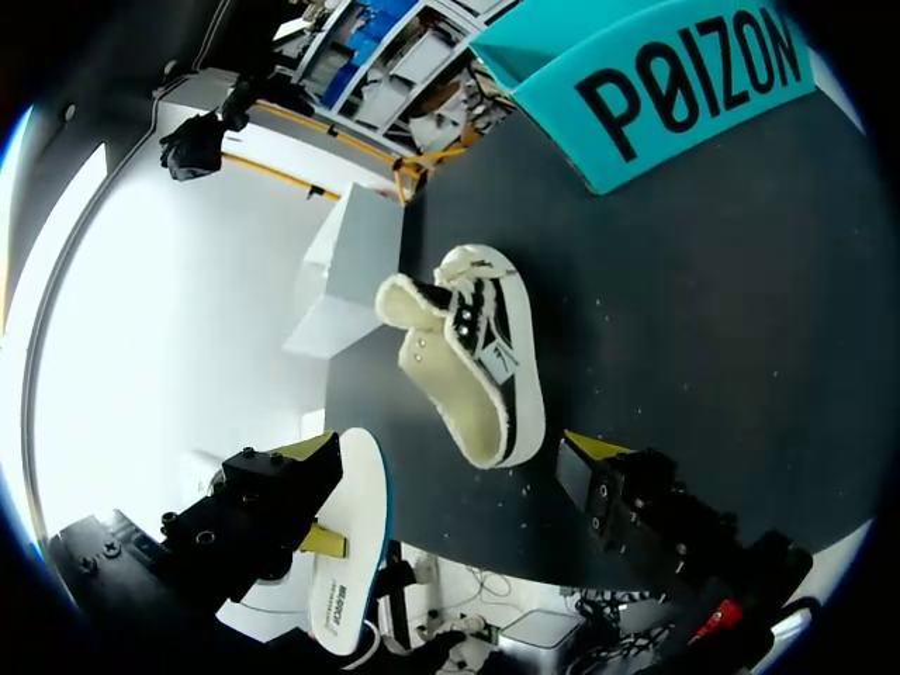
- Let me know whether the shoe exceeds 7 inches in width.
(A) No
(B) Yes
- (A)
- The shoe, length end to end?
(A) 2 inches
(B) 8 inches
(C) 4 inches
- (B)
